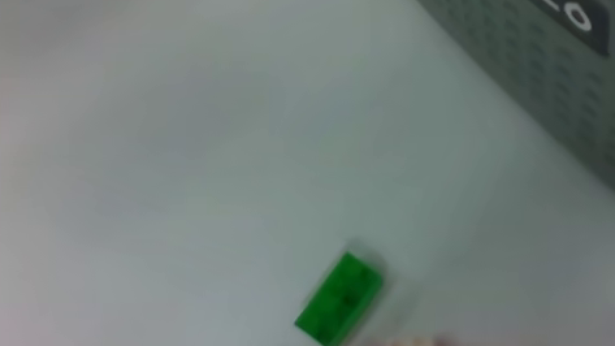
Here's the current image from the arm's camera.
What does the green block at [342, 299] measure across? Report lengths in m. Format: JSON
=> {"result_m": 0.018}
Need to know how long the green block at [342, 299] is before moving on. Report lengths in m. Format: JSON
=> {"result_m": 0.031}
